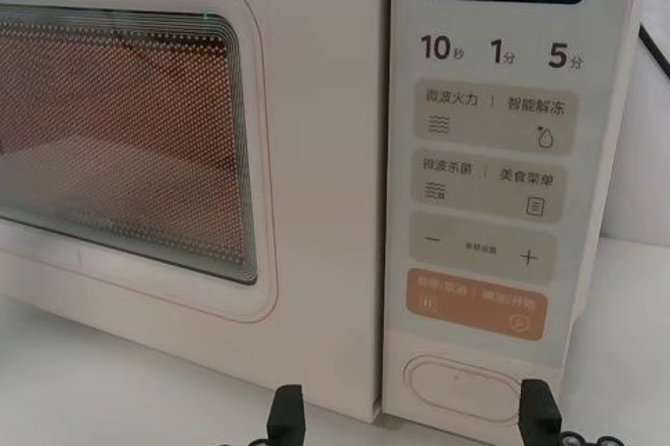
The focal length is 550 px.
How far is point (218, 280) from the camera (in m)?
0.28
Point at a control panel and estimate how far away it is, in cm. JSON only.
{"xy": [491, 160], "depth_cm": 20.1}
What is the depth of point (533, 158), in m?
0.20
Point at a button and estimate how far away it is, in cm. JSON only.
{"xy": [459, 385], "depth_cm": 24.7}
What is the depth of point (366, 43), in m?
0.20
